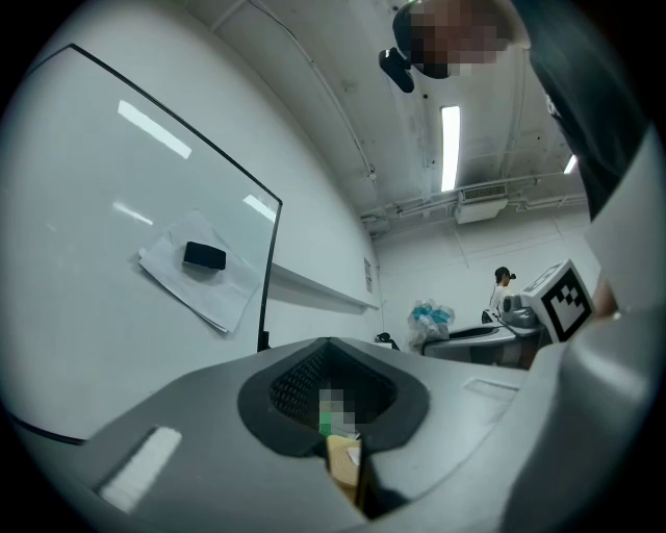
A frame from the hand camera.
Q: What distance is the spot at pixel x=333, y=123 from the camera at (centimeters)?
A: approximately 145.4 cm
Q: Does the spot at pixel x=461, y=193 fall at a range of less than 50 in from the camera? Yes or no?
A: no
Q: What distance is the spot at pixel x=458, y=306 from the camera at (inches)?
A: approximately 93.7 in
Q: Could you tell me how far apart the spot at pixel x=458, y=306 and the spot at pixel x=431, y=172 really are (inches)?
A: approximately 94.8 in
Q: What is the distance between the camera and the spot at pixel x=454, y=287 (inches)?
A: approximately 98.9 in
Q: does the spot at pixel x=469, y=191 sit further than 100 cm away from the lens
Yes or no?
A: yes
